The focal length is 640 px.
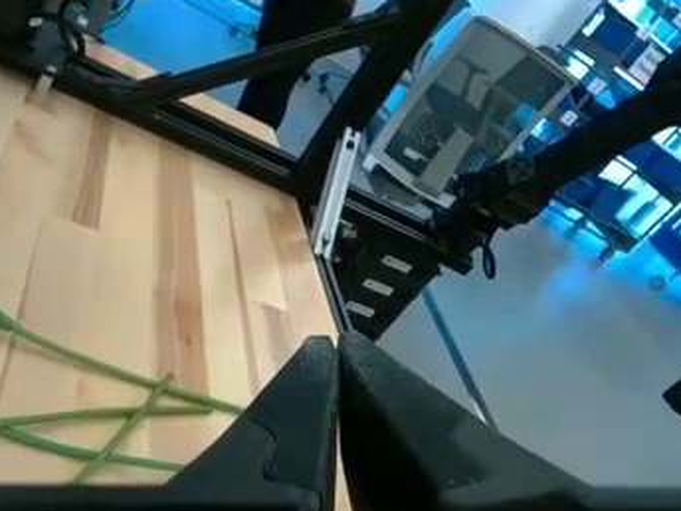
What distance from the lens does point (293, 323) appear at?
56.8 centimetres

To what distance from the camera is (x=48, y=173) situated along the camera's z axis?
519 millimetres

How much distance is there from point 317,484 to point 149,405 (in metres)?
0.361

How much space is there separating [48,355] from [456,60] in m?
2.280

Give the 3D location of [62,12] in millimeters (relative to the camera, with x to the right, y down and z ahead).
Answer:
(-275, -240, 608)

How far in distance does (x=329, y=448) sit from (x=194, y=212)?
56.5 centimetres

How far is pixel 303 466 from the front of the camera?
0.062 metres

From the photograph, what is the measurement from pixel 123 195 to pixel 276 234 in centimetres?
17.3

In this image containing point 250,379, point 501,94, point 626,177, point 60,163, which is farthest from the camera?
point 626,177

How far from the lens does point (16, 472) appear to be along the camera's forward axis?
1.014ft

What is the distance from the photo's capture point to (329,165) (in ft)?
2.459

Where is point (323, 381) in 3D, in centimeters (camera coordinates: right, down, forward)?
(-0.2, 1.6, 8.4)

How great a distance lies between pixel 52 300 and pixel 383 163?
7.137 feet

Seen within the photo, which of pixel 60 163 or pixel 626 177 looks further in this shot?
pixel 626 177

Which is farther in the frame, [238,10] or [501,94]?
[238,10]

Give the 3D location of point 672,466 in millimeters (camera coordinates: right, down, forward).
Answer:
(1496, 957, 3036)

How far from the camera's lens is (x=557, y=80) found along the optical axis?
2.339m

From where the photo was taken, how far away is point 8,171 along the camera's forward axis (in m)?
0.490

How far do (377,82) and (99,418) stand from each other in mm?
485

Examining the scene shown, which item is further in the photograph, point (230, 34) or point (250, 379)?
point (230, 34)

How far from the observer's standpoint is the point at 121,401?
385 millimetres

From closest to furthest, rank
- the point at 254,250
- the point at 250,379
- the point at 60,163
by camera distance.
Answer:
the point at 250,379
the point at 60,163
the point at 254,250

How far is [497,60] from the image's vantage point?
238.9cm
